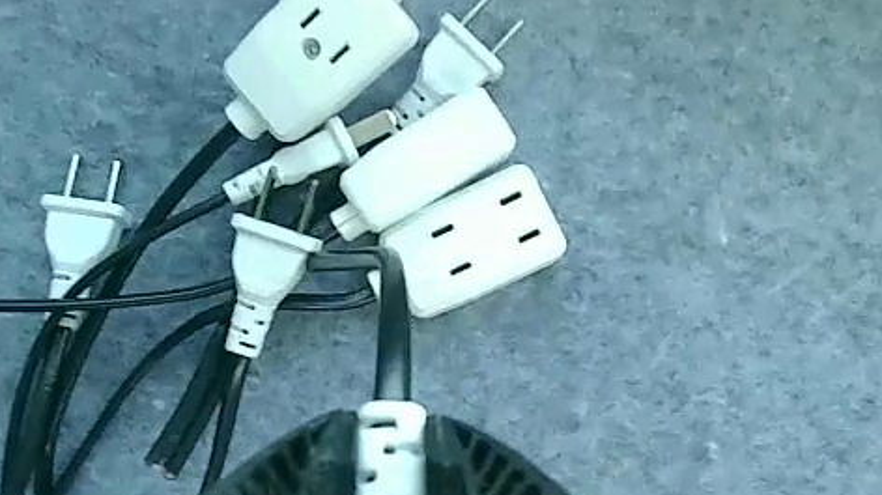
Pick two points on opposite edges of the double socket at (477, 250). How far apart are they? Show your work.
True span: about 3.0 cm
Endpoints: (451, 195), (496, 289)
Apparent span = sqrt((496 - 451)^2 + (289 - 195)^2) = 104 px
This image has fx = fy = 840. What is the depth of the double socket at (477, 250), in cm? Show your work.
Distance = focal length * true span / apparent span = 840 * 3.0 / 104 = 24.2 cm
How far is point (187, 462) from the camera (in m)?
0.256
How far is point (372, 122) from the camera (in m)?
0.244
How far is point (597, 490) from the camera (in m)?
0.254
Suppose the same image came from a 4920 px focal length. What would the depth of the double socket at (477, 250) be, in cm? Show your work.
Distance = focal length * true span / apparent span = 4920 * 3.0 / 104 = 141.9 cm
